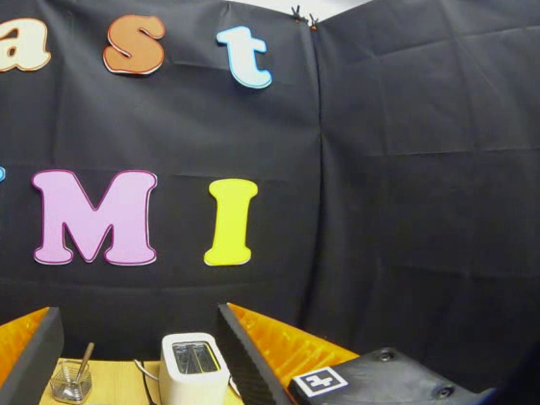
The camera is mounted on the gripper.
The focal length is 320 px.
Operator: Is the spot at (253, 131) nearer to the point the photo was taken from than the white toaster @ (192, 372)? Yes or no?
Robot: no
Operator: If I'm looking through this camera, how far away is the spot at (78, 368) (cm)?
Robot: 56 cm
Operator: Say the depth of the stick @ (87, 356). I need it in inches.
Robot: 22 in
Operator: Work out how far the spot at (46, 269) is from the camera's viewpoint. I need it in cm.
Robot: 73 cm
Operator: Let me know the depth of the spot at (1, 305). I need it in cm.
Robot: 64 cm
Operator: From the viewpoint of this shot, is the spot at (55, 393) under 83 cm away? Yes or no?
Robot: yes
